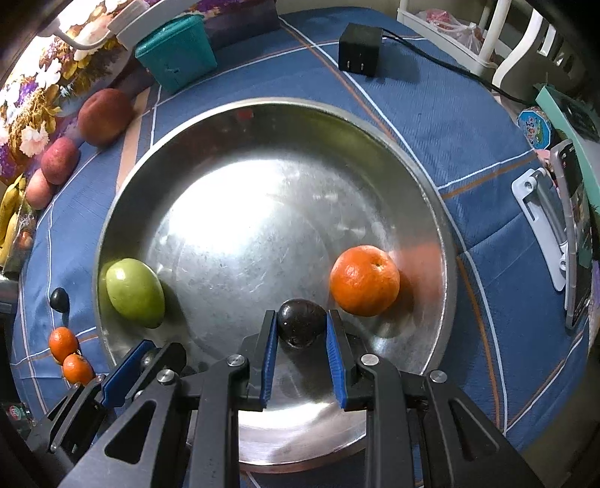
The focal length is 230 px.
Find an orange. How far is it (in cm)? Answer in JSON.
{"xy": [365, 277], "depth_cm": 10.0}
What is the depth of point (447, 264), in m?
0.094
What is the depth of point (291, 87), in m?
0.164
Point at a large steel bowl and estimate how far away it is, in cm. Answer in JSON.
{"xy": [242, 209], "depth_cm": 14.5}
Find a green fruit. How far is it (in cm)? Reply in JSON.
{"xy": [134, 288], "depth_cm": 11.1}
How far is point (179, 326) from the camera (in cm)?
13.6
